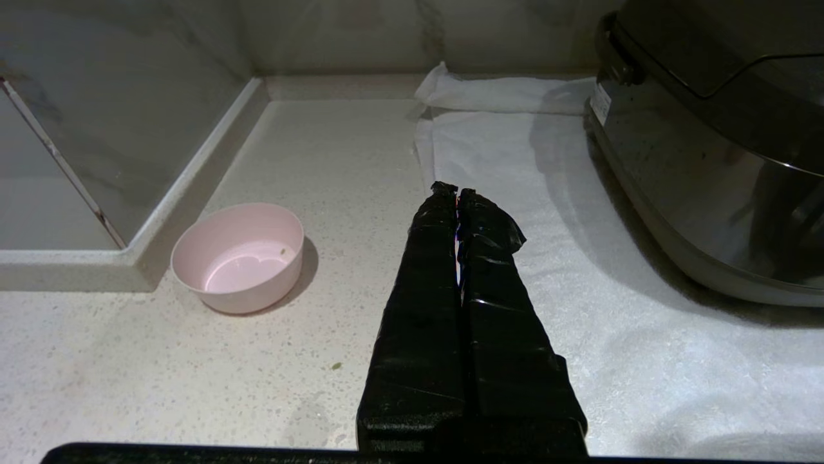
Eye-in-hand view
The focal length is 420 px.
Which one's nearer, the small pale pink bowl or the white cloth near (696,363)?
Options: the white cloth | the small pale pink bowl
the white cloth

What's the small pale pink bowl's width?
Options: 19.7 cm | 11.3 cm
11.3 cm

